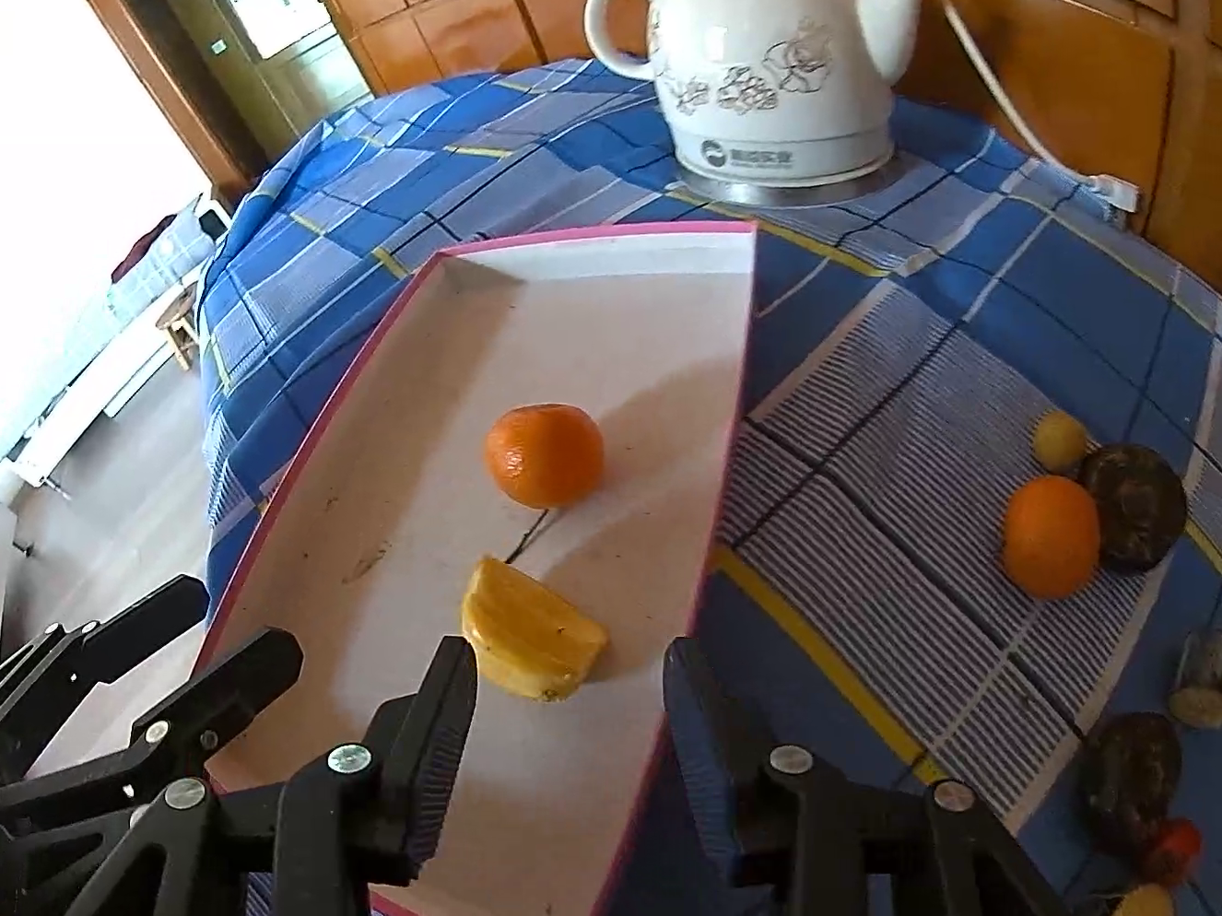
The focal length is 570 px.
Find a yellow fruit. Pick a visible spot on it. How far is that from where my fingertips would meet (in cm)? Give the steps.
Where the fingertips would meet: pixel (573, 655), depth: about 12.9 cm
Yellow fruit: pixel (536, 644), depth: about 16.0 cm
Ahead = object depth - fingertip depth = 16.0 - 12.9 = 3.1 cm
Right of the fingertips: about -1.0 cm
Down from the fingertips: about 0.5 cm
Total distance = sqrt(ahead^2 + right^2 + down^2) = sqrt(3.1^2 + (-1.0)^2 + 0.5^2) = 3.3 cm
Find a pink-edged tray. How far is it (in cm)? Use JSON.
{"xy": [628, 323], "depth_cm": 25.5}
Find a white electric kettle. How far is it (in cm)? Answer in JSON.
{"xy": [772, 62], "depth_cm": 20.9}
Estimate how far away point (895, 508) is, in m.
0.171
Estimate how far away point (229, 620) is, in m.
0.208
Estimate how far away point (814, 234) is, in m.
0.254
